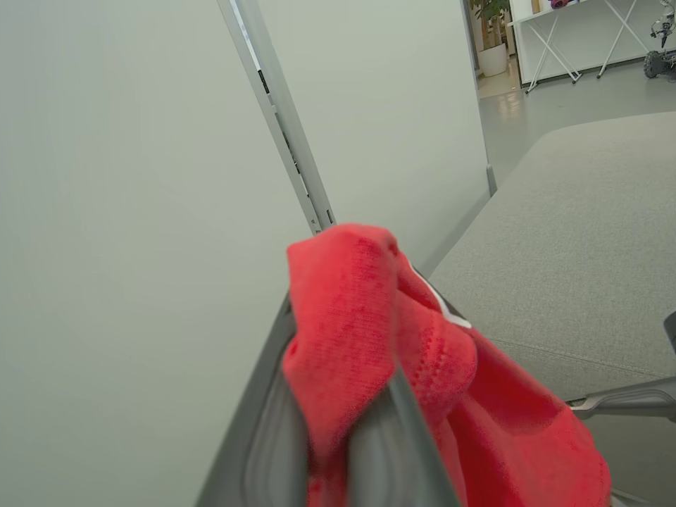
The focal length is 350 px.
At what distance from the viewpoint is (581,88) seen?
318.9 cm

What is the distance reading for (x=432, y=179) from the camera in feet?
3.779

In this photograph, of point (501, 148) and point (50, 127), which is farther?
point (501, 148)

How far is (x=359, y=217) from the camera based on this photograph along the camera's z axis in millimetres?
884

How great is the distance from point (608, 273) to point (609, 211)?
20.4 centimetres

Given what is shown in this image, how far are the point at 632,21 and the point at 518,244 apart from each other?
3742 mm

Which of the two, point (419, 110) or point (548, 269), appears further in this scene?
point (419, 110)

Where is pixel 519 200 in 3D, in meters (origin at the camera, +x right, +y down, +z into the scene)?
(0.432, -0.128, 0.836)

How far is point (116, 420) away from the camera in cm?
50.7

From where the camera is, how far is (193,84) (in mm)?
538

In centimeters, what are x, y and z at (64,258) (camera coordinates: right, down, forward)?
(-36.8, 0.8, 43.5)

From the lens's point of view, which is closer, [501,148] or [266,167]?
[266,167]

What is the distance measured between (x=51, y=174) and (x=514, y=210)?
0.865 metres

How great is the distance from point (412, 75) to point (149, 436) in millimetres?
1102

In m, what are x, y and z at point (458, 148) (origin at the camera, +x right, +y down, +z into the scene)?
(0.442, -0.386, 1.269)

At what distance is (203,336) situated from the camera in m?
0.607

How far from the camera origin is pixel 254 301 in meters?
0.685

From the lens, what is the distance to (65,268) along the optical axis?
1.435 ft

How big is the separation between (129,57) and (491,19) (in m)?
5.014

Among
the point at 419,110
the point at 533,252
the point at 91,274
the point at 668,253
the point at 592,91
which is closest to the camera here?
the point at 91,274

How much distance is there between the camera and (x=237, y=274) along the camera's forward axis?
65.2 centimetres

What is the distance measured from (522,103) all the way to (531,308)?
3.538 meters

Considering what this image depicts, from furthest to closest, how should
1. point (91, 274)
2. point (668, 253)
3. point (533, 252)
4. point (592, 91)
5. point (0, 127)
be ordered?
point (592, 91)
point (533, 252)
point (668, 253)
point (91, 274)
point (0, 127)
